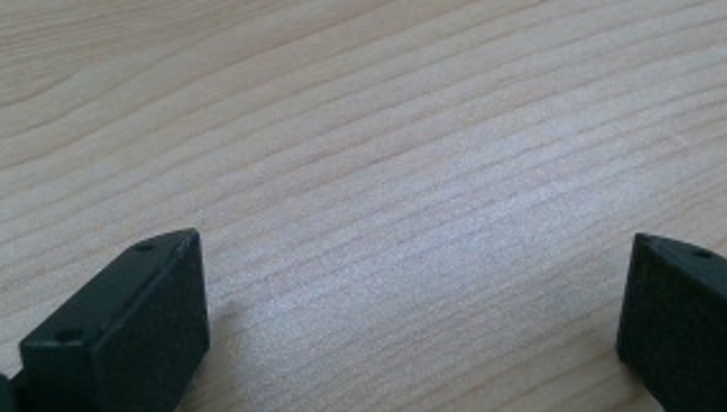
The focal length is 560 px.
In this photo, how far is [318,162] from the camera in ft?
0.534

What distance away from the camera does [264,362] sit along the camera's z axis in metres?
0.138

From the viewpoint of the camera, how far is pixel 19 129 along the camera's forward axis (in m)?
0.162

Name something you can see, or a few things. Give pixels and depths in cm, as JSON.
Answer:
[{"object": "pale wooden tabletop", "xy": [357, 90], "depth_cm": 18.0}]

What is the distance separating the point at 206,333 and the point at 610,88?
5.81 inches

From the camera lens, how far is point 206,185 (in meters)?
0.158

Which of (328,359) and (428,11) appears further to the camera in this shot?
(428,11)

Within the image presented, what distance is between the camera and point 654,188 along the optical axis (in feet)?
0.555

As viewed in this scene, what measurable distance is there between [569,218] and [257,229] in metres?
0.090

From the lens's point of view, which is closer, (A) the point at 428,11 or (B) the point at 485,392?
(B) the point at 485,392

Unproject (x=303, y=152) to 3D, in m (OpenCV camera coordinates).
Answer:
(-0.018, -0.015, 0.163)

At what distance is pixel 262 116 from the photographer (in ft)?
0.558

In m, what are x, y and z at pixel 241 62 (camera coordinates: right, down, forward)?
(-0.039, -0.045, 0.178)

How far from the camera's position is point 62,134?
0.534 ft

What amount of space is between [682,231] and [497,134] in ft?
0.201

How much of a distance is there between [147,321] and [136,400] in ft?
0.040

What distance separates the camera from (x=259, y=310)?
144 millimetres
